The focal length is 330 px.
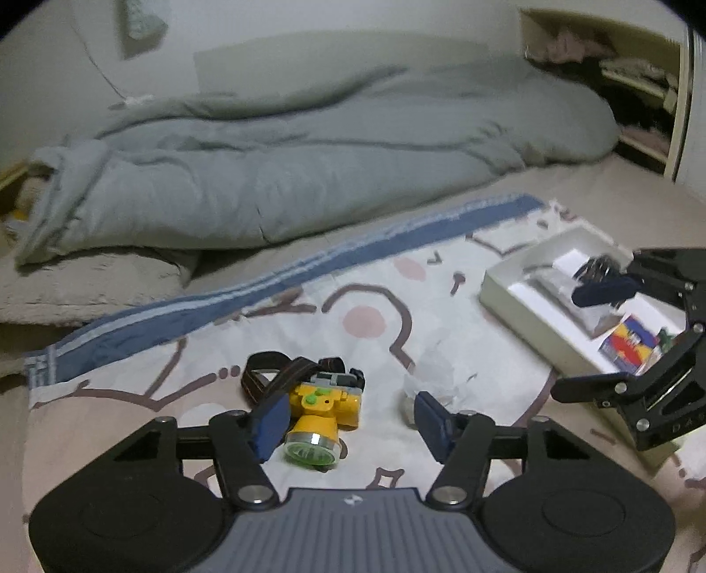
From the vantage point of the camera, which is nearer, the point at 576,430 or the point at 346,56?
the point at 576,430

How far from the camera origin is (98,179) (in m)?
0.339

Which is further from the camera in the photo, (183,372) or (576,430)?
(183,372)

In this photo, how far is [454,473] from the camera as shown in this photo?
0.065 meters

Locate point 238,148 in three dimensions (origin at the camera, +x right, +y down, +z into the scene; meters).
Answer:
(-0.219, -0.333, 0.535)

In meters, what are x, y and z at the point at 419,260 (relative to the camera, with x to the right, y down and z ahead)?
(0.087, -0.085, 0.428)

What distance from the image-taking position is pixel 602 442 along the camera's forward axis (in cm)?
24.8

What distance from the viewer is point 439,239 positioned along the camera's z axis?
1.530 ft

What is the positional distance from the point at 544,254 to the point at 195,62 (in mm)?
1000

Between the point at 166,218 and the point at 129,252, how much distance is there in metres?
0.079

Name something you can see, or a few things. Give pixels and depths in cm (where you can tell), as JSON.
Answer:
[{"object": "blanket", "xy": [397, 282], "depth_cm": 40.7}, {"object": "headlamp", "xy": [318, 405], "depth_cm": 27.7}, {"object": "duvet", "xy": [308, 167], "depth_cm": 53.3}, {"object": "crumpled bag", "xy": [435, 383]}, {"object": "tray", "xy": [569, 300]}]

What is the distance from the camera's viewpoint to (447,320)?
37.9 centimetres

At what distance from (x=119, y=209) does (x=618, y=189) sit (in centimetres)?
117.5

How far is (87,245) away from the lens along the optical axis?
1.114ft

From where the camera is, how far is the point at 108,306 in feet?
1.164

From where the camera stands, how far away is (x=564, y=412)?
0.922 feet

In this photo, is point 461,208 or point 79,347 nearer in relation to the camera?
point 79,347

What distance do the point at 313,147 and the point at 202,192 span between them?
23.8 cm
